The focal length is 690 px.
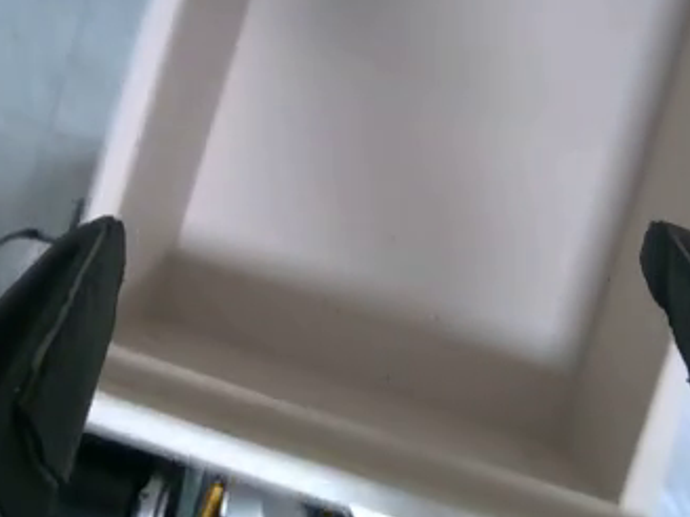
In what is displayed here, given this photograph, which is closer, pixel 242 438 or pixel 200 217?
pixel 242 438

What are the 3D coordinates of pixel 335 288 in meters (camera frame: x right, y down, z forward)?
(-0.007, 0.023, 0.540)

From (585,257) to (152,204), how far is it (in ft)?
1.06

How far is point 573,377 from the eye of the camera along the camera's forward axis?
1.748ft

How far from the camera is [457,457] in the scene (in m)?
0.42

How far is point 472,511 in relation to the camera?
354mm

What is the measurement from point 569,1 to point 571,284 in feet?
0.71

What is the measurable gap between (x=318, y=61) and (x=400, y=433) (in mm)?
286

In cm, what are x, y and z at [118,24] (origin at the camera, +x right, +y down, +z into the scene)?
(-29.2, -30.5, 88.6)

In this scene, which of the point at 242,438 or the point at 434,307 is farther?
the point at 434,307

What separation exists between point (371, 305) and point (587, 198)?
18.6 cm

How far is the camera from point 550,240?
531 millimetres

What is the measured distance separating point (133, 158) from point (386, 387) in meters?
0.26

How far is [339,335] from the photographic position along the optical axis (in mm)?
540

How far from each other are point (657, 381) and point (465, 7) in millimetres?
307

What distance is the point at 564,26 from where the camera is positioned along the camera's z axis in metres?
0.53

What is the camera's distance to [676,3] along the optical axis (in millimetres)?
518

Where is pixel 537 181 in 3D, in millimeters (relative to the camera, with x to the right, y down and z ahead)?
(148, -59, 530)

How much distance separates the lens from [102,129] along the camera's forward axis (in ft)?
2.92

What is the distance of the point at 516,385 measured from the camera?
533mm
